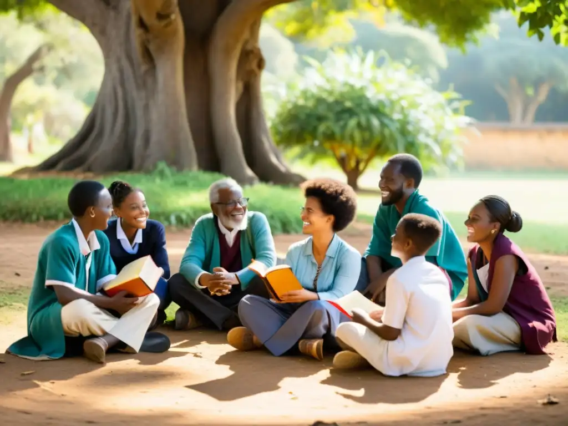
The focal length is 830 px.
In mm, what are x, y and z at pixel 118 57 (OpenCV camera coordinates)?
(-2989, -2818, 15086)

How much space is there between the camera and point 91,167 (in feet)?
48.3

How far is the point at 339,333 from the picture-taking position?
4.79 metres

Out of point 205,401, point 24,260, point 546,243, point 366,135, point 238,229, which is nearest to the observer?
point 205,401

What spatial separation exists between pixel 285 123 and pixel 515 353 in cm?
1556

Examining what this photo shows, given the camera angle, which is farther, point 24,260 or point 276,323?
point 24,260

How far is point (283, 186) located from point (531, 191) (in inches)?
332

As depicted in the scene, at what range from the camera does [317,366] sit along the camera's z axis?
4965mm

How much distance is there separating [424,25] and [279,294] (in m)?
11.8

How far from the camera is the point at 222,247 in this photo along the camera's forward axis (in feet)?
19.7

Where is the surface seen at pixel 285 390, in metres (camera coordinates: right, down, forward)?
(0.01, 0.93, 4.39)

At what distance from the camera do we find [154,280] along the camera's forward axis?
5.10m

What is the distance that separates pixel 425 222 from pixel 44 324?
7.62ft

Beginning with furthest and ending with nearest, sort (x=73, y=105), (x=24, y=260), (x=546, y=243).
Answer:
(x=73, y=105) > (x=546, y=243) > (x=24, y=260)

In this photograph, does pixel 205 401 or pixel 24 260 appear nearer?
pixel 205 401

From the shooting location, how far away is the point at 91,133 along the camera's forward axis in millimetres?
15992

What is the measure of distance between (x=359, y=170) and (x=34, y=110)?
25.5 meters

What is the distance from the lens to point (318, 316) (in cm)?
512

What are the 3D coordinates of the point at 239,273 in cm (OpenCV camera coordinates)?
(-30, 41, 574)

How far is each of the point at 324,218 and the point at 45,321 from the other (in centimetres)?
182

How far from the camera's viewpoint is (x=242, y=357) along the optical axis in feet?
17.0

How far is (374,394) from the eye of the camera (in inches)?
169

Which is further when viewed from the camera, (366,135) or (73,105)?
(73,105)
